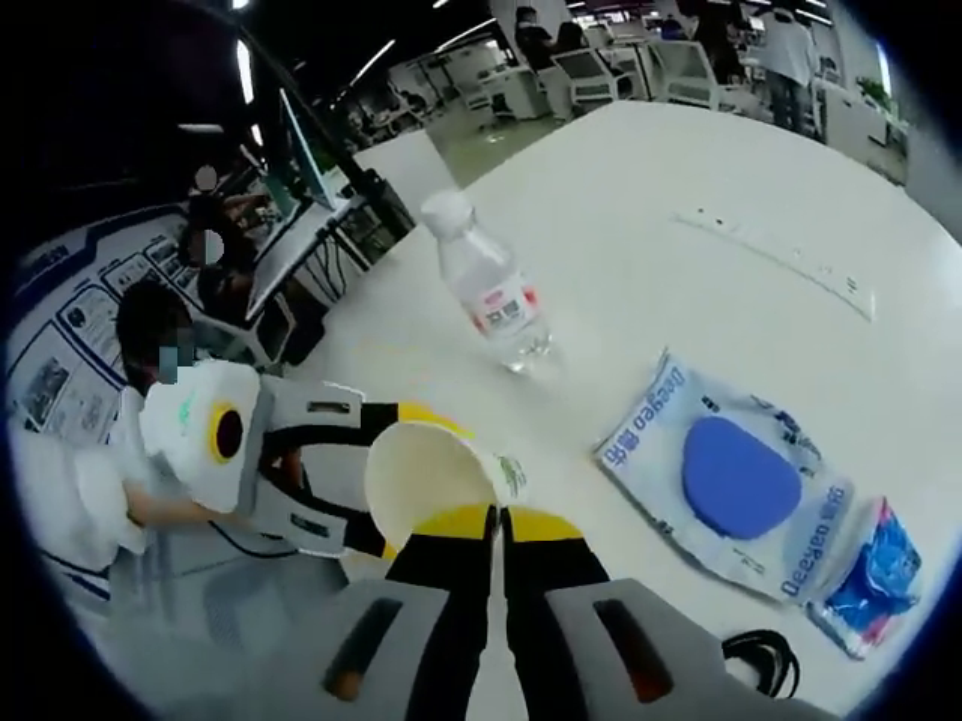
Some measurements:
**Would the bottle at 483,274 need a longer hook than the cup to pull it in to the camera?
1: no 2: yes**
2

**First claim: the bottle at 483,274 is closer to the camera than the cup. Second claim: the cup is closer to the camera than the bottle at 483,274. Which should be rejected, the first claim or the second claim?
1: the first claim 2: the second claim**
1

